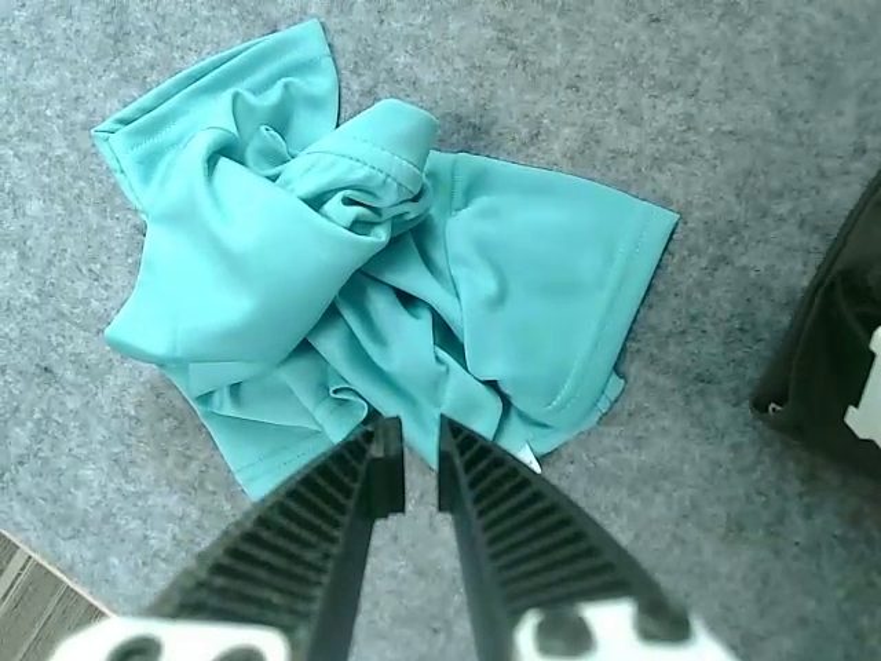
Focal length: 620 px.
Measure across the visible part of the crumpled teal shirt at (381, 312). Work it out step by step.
Real size ≈ 22.7 cm
Edge pixels: (109, 166), (593, 425)
Size in the image = √((593 − 109)² + (425 − 166)²) = 549 px
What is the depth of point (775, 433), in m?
0.267
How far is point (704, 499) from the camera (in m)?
0.268
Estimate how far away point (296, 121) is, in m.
0.288
